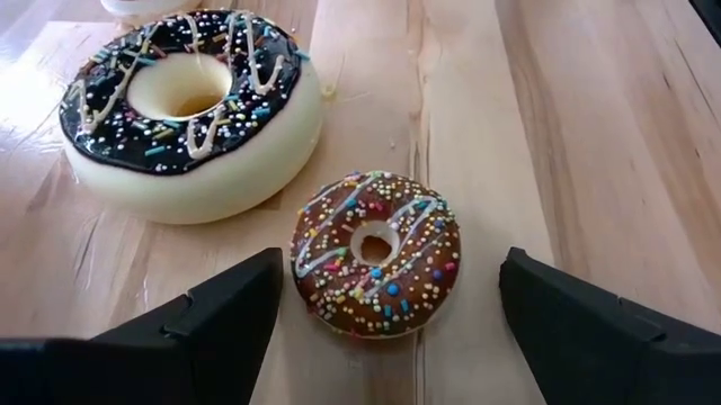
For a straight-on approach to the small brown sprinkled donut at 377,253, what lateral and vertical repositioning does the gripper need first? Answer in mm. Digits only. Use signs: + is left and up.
[+6, +8]
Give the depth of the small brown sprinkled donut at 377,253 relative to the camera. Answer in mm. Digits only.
102
